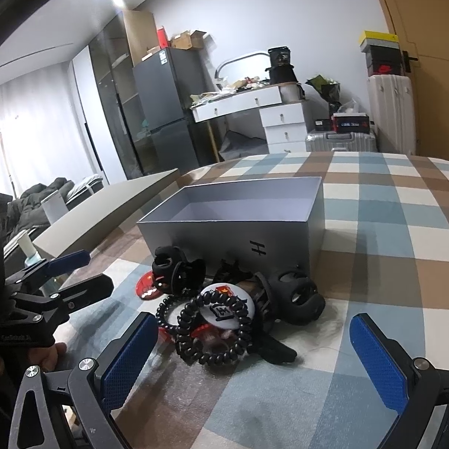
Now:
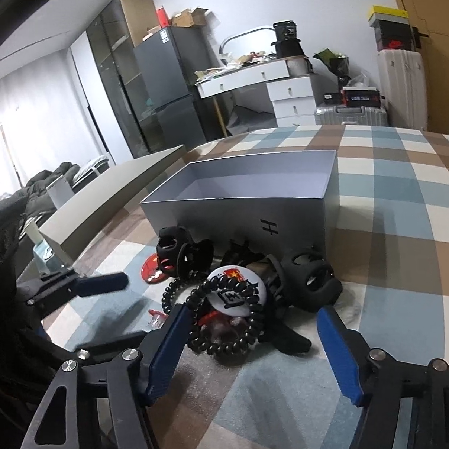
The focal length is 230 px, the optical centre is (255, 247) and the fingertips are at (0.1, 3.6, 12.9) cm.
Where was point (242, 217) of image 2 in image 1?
[233, 238]
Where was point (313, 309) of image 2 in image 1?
[299, 322]
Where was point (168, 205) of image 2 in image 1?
[163, 226]
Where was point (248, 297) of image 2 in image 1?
[237, 311]
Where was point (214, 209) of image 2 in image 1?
[206, 231]
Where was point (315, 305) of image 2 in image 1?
[300, 319]
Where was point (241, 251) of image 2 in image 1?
[231, 271]
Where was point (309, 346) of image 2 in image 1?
[294, 356]
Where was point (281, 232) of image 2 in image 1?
[268, 252]
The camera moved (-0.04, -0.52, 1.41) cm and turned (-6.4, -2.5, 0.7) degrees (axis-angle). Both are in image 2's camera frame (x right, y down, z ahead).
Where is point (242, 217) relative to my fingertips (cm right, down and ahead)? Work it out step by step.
In image 1: (233, 238)
Lens distortion: small
Without the rotation = (233, 238) rotated by (6.4, 2.5, -0.7) degrees = (243, 212)
Parallax in y = 212 - 217 = -5 px, too small to triangulate
Depth ≈ 17.2 cm
Right of the camera = (x - centre x) × depth / focal length = (242 - 255) × 17.2 / 230 = -1.0 cm
Down from the camera = (y - centre y) × depth / focal length = (217 - 247) × 17.2 / 230 = -2.2 cm
From the fingertips = (right, down, depth) - fingertips = (-1.0, -2.2, 17.2) - (0.1, 3.6, 12.9) = (-1.1, -5.8, 4.3) cm
Between the fingers? no
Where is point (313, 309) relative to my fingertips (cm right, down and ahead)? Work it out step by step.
In image 1: (299, 322)
Lens distortion: too large to triangulate
Depth ≈ 13.5 cm
Right of the camera ≈ 3.6 cm
Down from the camera ≈ 3.8 cm
From the fingertips = (right, down, depth) - fingertips = (3.6, 3.8, 13.5) - (0.1, 3.6, 12.9) = (3.5, 0.2, 0.6) cm
Between the fingers? maybe
